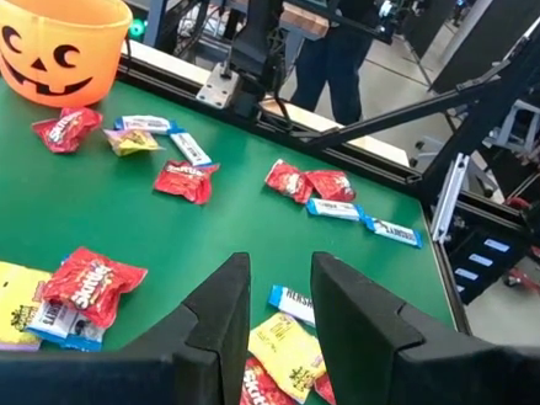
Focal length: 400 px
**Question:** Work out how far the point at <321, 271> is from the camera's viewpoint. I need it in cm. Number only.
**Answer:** 9.6

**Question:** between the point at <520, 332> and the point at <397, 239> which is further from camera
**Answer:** point at <520, 332>

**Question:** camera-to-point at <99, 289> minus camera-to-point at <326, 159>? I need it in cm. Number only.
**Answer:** -37.5

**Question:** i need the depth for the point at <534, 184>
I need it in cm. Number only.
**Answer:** 284.4

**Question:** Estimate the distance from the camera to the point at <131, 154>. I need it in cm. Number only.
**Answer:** 53.7

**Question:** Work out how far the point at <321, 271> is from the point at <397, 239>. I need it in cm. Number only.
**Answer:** 55.1

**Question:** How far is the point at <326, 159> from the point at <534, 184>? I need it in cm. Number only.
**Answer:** 274.2

